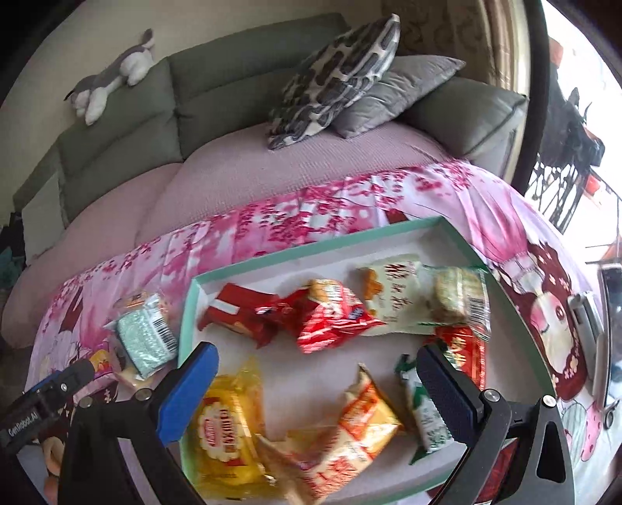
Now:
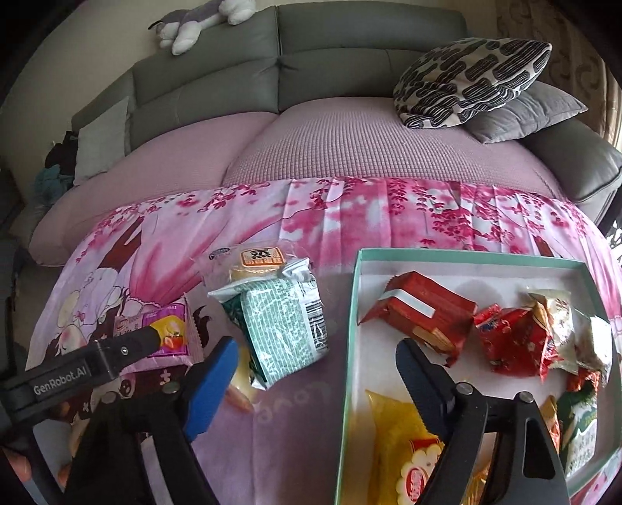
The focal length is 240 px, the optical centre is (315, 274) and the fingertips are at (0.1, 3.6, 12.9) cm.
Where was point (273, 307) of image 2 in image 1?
[134, 327]
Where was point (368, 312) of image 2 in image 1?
[204, 320]
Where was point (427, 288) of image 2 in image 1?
[235, 292]
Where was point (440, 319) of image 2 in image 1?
[243, 313]
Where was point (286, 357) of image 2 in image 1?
[149, 357]
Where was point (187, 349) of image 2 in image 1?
[112, 369]
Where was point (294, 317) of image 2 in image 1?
[147, 331]
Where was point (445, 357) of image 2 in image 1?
[256, 342]
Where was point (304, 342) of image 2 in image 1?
[158, 346]
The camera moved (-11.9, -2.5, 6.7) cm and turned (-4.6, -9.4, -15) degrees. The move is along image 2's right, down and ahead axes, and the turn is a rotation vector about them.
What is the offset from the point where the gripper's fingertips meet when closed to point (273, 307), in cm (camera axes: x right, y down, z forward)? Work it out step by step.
Match in image 1: (134, 327)
Lens distortion: too large to triangulate
Depth by eye ≈ 13.1 cm
Right of the camera = (x - centre x) * depth / focal length = (273 - 315) * 13.1 / 240 = -2.3 cm
Down from the camera = (y - centre y) * depth / focal length = (307 - 274) * 13.1 / 240 = 1.8 cm
Offset = (right, down, depth) - fingertips = (-2.3, 1.8, 13.1) - (0.1, 3.6, 12.9) = (-2.4, -1.8, 0.2) cm
Would closing now pinch that exact spot? maybe
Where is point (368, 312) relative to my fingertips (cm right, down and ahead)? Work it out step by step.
Match in image 1: (204, 320)
Lens distortion: too large to triangulate
Depth by eye ≈ 17.0 cm
Right of the camera ≈ 3.9 cm
Down from the camera ≈ 2.8 cm
Offset = (right, down, depth) - fingertips = (3.9, 2.8, 17.0) - (0.1, 3.6, 12.9) = (3.8, -0.8, 4.1) cm
Would closing now pinch that exact spot? no
